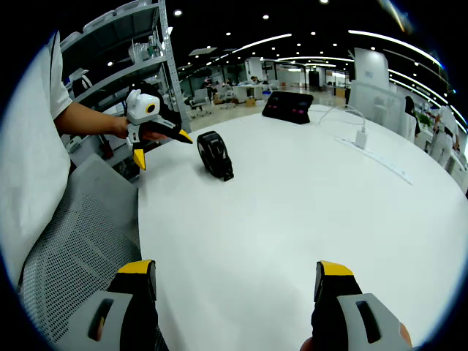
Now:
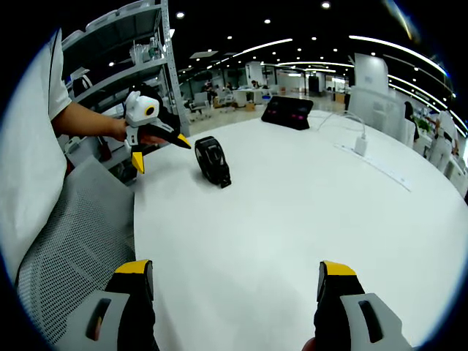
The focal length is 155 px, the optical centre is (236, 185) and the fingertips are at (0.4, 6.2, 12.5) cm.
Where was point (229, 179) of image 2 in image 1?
[232, 172]
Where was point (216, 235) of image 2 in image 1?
[219, 228]
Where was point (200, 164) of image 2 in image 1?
[203, 159]
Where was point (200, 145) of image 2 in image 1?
[203, 139]
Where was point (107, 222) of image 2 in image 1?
[111, 218]
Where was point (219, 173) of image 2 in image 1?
[221, 167]
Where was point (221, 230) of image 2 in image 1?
[224, 224]
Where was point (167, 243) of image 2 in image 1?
[171, 238]
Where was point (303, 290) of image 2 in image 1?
[303, 288]
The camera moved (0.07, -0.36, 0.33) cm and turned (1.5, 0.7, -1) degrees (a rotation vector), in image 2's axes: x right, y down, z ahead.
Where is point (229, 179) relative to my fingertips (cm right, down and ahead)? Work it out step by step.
Same point in image 1: (232, 172)
Lens distortion: small
Without the rotation = (232, 172) rotated by (-1.5, -0.7, 1) degrees = (230, 176)
Shift in y = 176 - 179 = -3 px, too small to triangulate
Depth by eye: about 32.3 cm
Right of the camera = (x - centre x) * depth / focal length = (229 - 236) * 32.3 / 155 = -1.5 cm
Down from the camera = (y - centre y) * depth / focal length = (179 - 185) * 32.3 / 155 = -1.3 cm
Offset = (right, down, depth) - fingertips = (-1.5, -1.3, 32.3) - (0.4, 6.2, 12.5) = (-1.9, -7.5, 19.8) cm
Would closing now pinch that exact spot? no
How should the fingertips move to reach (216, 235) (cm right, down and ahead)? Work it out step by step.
Same point in image 1: (219, 228)
Lens distortion: small
Without the rotation = (219, 228) rotated by (-1.5, -0.7, 1) degrees = (216, 232)
Shift in y = 232 - 235 = -3 px, too small to triangulate
Depth by eye: about 22.1 cm
Right of the camera: about -3.0 cm
Down from the camera: about 7.3 cm
Offset = (right, down, depth) - fingertips = (-3.0, 7.3, 22.1) - (0.4, 6.2, 12.5) = (-3.4, 1.1, 9.6) cm
Would closing now pinch that exact spot? no
